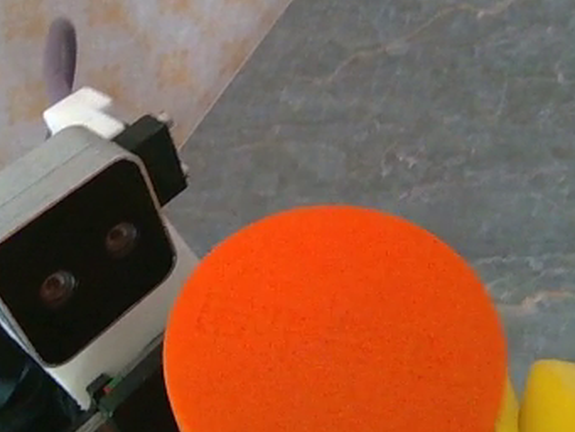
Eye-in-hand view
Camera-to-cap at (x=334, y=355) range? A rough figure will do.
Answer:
4 in
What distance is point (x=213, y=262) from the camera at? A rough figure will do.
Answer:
4 in
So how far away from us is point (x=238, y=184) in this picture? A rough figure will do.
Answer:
27 in
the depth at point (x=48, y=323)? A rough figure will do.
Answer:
6 in
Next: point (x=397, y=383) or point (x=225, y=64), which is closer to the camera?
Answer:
point (x=397, y=383)
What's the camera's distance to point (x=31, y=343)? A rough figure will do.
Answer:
6 in
